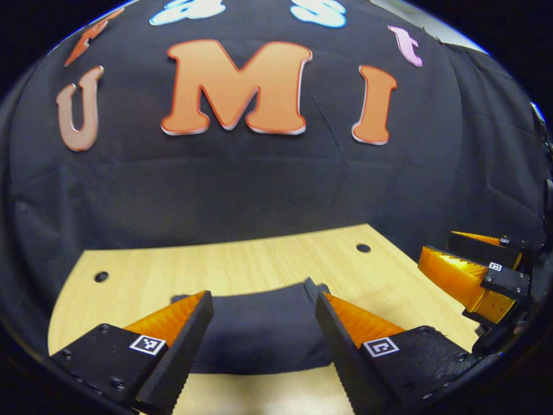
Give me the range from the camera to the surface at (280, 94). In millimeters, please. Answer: About 401 millimeters.
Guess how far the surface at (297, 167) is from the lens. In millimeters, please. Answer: About 537 millimeters.
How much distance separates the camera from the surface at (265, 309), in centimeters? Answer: About 37.4 centimeters.
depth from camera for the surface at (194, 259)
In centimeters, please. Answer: About 53.9 centimeters.
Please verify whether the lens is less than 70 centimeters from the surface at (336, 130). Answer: Yes.
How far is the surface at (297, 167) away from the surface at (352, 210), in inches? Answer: About 11.6 inches.
